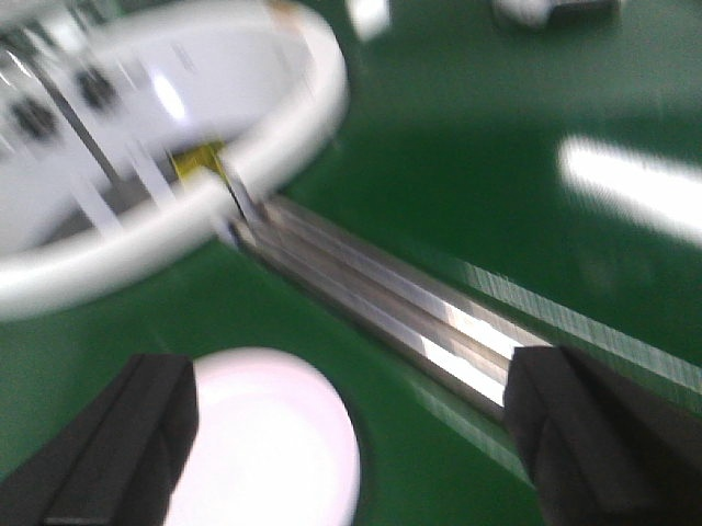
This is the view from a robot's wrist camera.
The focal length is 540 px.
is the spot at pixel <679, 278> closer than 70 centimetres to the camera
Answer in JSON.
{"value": true}

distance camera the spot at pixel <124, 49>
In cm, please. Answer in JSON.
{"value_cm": 93.2}

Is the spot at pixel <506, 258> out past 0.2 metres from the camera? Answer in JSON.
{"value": true}

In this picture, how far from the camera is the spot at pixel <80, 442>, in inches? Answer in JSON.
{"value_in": 3.3}

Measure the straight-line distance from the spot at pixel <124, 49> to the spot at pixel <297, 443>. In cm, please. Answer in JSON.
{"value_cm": 81.3}

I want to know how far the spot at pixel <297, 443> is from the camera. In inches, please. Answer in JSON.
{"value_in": 14.4}

